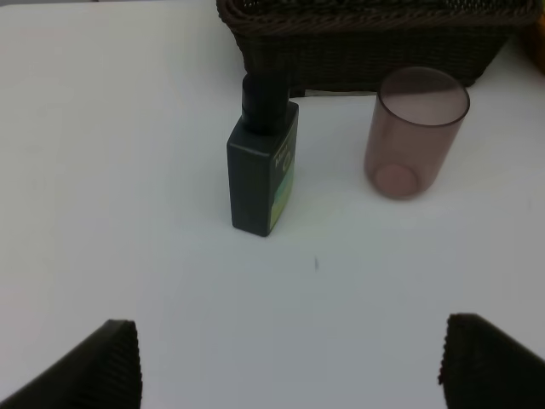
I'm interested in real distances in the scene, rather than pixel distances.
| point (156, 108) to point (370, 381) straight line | 32.8 centimetres. |
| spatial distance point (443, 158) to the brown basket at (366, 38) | 13.3 centimetres. |
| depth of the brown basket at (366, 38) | 46.4 centimetres. |
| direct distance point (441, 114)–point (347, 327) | 18.0 centimetres. |
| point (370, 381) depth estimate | 35.3 centimetres. |
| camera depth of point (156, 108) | 51.7 centimetres. |
